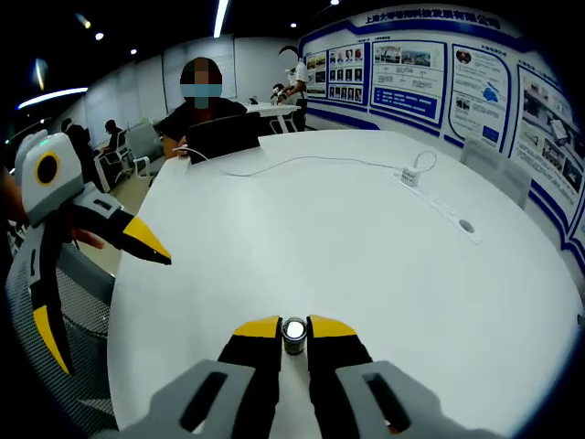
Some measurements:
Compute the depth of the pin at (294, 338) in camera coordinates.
The pin at (294, 338) sits about 103 mm away.

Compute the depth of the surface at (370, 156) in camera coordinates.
The surface at (370, 156) sits about 513 mm away.

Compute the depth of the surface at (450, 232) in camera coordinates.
The surface at (450, 232) sits about 256 mm away.

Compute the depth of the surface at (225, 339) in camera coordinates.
The surface at (225, 339) sits about 147 mm away.

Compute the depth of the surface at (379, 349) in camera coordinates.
The surface at (379, 349) sits about 137 mm away.

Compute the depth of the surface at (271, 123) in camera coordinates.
The surface at (271, 123) sits about 2051 mm away.

